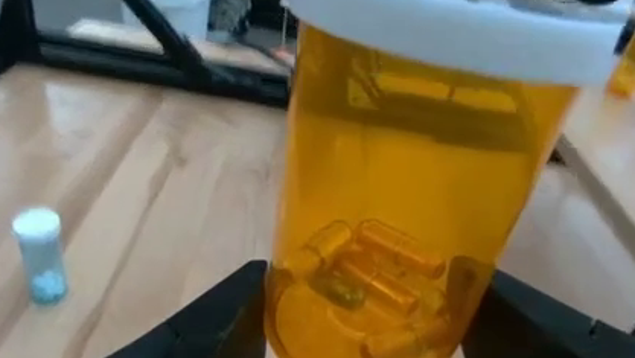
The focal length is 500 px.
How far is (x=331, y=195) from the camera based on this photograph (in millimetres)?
76

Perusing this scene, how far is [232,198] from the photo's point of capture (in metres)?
0.45

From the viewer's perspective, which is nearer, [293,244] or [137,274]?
[293,244]

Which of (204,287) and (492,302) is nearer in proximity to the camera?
(492,302)

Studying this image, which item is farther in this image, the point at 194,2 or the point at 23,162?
the point at 194,2

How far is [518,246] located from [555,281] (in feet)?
0.15

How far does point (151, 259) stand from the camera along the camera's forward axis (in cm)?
37.1

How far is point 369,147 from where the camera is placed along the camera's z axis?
2.73 inches

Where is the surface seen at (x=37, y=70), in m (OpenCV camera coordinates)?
(-0.338, -0.130, 0.588)

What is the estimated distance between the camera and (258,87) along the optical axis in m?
0.61

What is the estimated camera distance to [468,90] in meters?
0.06

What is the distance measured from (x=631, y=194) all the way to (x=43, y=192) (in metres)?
0.43

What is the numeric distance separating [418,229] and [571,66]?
0.03m

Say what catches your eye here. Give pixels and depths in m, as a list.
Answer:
- orange bottle (408, 221): 0.073 m

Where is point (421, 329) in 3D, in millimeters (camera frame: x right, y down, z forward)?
(17, 25, 82)

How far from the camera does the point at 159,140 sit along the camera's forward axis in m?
0.51

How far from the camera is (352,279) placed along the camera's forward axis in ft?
0.26
